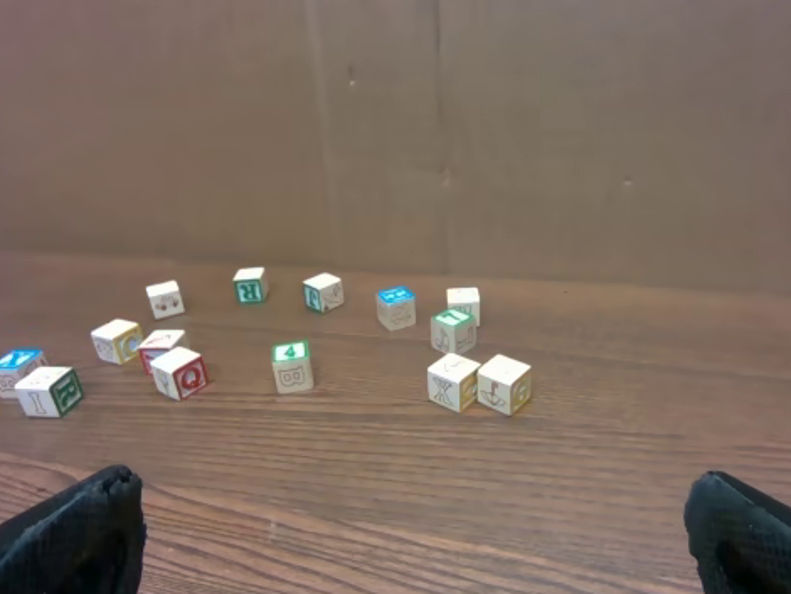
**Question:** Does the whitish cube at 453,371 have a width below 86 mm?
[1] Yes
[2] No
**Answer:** [1]

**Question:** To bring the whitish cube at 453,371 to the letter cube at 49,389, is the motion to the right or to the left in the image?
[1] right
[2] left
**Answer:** [2]

